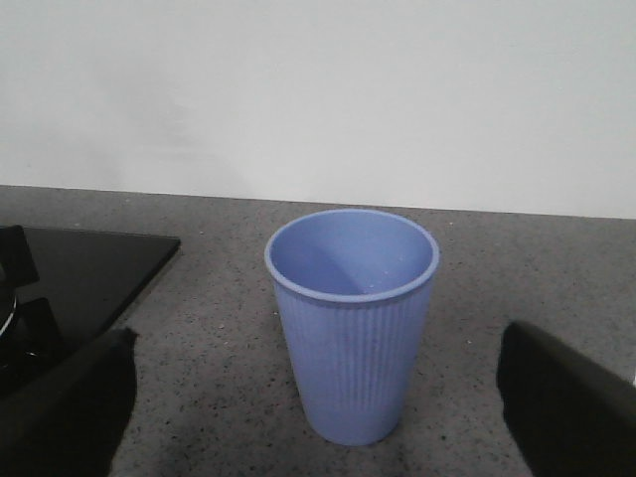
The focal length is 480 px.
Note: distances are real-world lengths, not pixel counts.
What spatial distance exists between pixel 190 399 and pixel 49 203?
357 mm

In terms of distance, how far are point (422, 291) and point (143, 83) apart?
404mm

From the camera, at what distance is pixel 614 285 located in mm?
375

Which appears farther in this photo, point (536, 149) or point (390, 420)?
point (536, 149)

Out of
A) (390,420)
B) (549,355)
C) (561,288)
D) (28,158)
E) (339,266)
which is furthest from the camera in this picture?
(28,158)

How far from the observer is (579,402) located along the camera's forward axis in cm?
7.7

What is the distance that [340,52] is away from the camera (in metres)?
0.45

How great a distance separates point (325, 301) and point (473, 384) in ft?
0.48

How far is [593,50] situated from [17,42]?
54.2cm

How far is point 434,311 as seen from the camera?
35.4cm

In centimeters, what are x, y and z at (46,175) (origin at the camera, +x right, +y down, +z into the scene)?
(-32.1, -6.1, 57.2)

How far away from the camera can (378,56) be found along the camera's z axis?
0.44m

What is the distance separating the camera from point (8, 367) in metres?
0.31

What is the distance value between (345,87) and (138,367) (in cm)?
30.1

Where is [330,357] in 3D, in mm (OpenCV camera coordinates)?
(4, 56, 210)

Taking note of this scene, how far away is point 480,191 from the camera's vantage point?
19.26 inches

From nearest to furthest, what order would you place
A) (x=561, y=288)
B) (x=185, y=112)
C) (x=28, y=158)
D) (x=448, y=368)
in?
(x=448, y=368) < (x=561, y=288) < (x=185, y=112) < (x=28, y=158)

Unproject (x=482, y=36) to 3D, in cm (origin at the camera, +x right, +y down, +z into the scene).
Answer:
(13.7, -16.4, 41.8)

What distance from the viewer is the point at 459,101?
1.472 feet

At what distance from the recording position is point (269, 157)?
0.51m

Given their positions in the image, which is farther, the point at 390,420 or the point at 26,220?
the point at 26,220

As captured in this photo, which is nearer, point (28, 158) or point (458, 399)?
point (458, 399)

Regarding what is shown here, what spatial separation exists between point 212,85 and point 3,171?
292 millimetres
